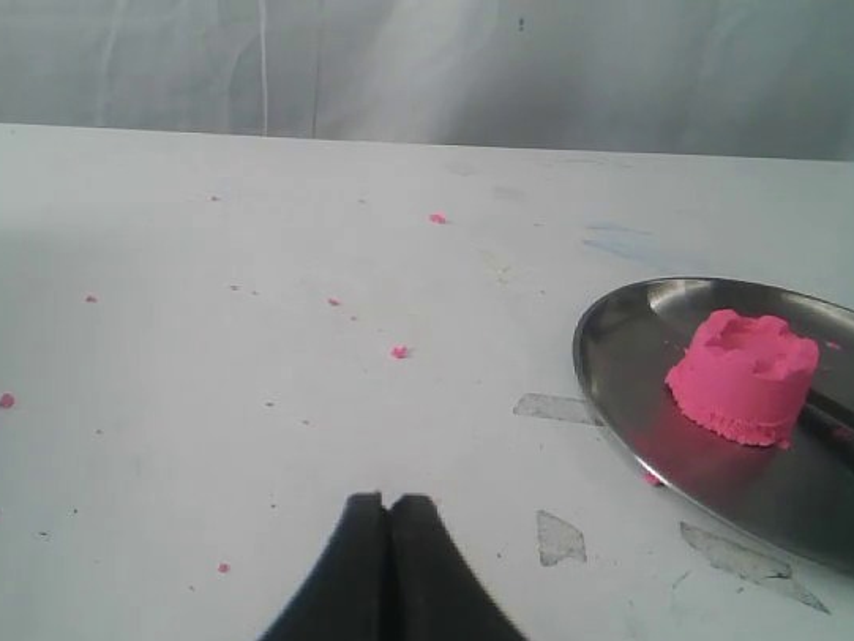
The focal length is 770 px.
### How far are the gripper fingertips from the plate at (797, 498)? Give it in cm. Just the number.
33.3

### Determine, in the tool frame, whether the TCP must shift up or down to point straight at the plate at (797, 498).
down

